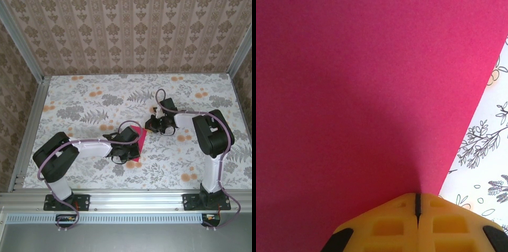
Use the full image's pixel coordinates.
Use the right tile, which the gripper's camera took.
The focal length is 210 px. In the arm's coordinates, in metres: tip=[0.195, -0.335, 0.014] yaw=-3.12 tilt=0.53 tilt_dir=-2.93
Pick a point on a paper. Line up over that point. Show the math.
Paper: pixel (358, 96)
Where the gripper would land: (416, 202)
Offset right in the image ≈ -0.021 m
Offset up in the image ≈ 0.052 m
Image right, in the arm's axes = (cos(yaw), sin(yaw)) = (cos(-3.12), sin(-3.12)) = (-1.000, -0.022)
Image up, in the arm's axes = (-sin(yaw), cos(yaw)) = (0.022, -1.000)
Move = offset right * image right + offset up * image up = -0.021 * (-1.000, -0.022) + 0.052 * (0.022, -1.000) = (0.022, -0.052) m
Goal = tip + move = (0.195, -0.335) + (0.022, -0.052) = (0.217, -0.387) m
Distance to move = sqrt(0.022^2 + (-0.052)^2) = 0.056 m
Lined up already (within 0.02 m)? 0.056 >= 0.02, so no
